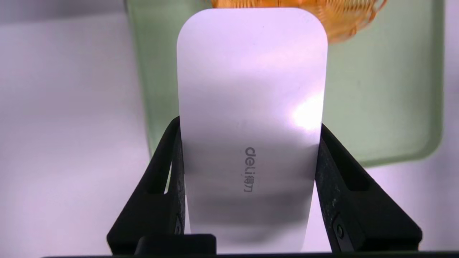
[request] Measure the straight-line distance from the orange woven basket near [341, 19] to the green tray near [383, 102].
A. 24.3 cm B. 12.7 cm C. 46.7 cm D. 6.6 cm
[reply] B
